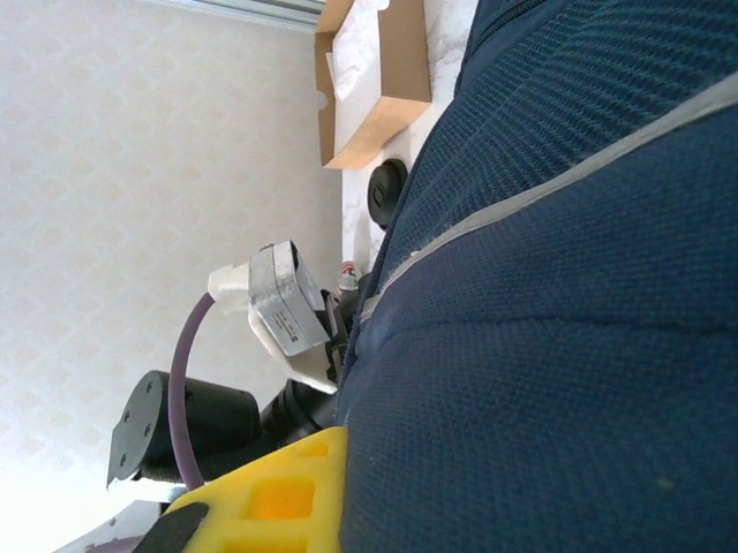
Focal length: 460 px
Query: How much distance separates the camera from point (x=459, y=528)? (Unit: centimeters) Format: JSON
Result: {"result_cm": 5.7}
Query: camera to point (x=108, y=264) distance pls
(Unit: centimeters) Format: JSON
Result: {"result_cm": 67.0}
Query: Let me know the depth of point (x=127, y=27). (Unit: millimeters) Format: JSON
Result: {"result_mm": 662}
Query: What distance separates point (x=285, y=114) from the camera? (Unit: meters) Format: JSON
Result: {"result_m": 0.764}
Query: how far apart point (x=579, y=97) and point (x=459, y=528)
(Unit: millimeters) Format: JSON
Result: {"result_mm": 73}
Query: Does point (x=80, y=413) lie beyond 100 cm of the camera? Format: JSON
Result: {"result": false}
